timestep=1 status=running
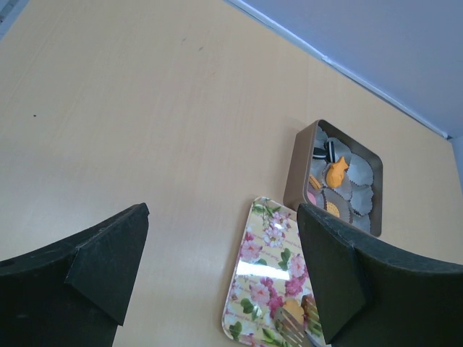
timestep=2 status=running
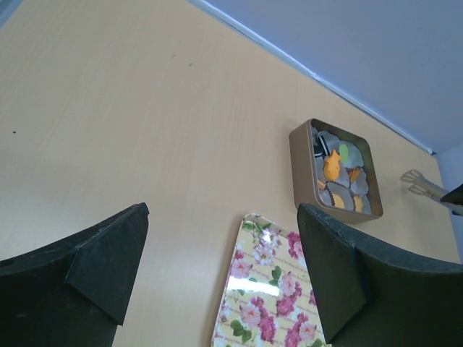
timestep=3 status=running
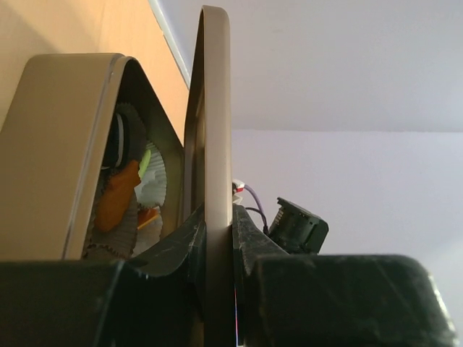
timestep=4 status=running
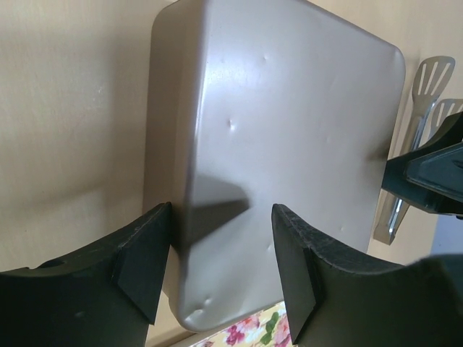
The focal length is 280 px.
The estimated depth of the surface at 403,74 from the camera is 21 cm.
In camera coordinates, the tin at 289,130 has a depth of 16 cm.
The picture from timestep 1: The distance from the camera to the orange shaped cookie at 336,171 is 54 cm.
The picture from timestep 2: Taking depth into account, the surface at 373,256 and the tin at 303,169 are 46 cm apart.
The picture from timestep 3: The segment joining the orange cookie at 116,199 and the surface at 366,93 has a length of 60 cm.
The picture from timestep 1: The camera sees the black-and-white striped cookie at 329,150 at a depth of 55 cm.
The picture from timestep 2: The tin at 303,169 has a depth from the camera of 53 cm.
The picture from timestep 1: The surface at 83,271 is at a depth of 9 cm.
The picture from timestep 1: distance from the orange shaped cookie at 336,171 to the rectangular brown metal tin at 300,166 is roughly 9 cm
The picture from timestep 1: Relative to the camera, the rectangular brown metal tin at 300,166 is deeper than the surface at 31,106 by 14 cm.
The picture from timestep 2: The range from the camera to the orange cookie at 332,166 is 58 cm.
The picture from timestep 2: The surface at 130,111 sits 42 cm from the camera.
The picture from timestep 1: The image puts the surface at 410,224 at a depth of 64 cm.
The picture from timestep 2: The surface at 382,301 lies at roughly 7 cm from the camera.
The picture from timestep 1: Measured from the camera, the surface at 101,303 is 10 cm away.
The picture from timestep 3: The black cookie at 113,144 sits 22 cm from the camera.
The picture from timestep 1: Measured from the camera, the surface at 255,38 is 59 cm away.
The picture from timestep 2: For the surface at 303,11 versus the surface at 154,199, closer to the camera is the surface at 154,199.
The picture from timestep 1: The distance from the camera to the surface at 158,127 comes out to 42 cm.
